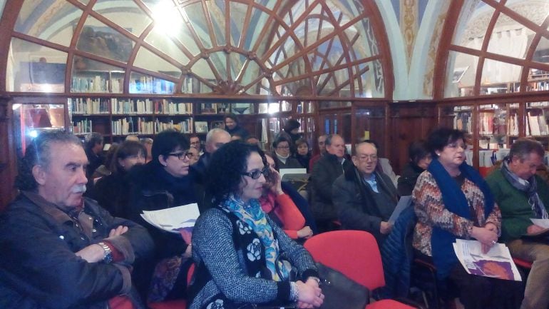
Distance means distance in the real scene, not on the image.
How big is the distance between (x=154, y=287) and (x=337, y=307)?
0.96m

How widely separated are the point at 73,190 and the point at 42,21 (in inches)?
192

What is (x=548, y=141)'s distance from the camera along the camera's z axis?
504 cm

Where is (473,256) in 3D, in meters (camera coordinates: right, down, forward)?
(1.26, 0.65, 2.92)

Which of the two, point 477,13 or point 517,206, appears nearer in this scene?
point 517,206

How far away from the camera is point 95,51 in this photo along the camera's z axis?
7.92m

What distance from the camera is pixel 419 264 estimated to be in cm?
309

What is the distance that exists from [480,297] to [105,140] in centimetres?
722

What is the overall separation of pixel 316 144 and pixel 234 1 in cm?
282

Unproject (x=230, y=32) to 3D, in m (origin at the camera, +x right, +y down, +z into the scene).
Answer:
(-0.54, -1.49, 5.62)

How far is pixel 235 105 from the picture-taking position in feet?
31.5

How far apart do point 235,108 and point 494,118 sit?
17.5ft

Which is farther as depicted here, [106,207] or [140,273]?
[106,207]

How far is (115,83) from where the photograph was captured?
7449 millimetres

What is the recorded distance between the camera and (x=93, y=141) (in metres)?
5.08

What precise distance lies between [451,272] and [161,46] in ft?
17.8

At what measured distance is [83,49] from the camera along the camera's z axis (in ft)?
26.6

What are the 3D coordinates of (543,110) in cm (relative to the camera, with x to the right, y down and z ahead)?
(297, -48, 507)

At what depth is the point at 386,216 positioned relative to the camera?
365cm

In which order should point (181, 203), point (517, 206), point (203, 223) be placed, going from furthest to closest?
point (517, 206) > point (181, 203) > point (203, 223)

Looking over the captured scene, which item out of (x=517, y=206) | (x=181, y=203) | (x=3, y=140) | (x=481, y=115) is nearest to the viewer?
(x=181, y=203)

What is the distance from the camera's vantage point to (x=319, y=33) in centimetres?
664

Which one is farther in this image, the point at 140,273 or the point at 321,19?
the point at 321,19
